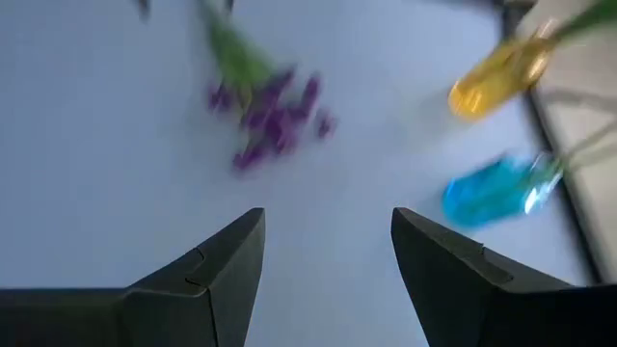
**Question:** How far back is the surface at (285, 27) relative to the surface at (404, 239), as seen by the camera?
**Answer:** approximately 0.323m

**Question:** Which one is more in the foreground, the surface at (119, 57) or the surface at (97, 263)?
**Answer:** the surface at (97, 263)

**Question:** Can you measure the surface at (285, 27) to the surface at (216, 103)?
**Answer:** approximately 0.156m

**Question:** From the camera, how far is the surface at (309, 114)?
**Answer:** approximately 0.379m

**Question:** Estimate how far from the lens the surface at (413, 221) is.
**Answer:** approximately 0.094m

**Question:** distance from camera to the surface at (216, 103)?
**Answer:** approximately 0.349m

